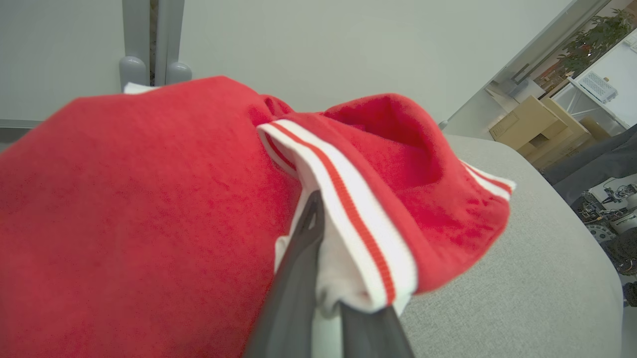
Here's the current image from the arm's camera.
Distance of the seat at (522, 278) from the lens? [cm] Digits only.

26.8

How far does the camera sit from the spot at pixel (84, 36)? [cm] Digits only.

35.7

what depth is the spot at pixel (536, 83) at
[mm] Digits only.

3293

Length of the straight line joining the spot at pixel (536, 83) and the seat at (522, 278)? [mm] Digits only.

4426

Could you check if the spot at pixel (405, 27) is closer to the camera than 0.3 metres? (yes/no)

No.

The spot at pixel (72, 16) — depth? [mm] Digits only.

330

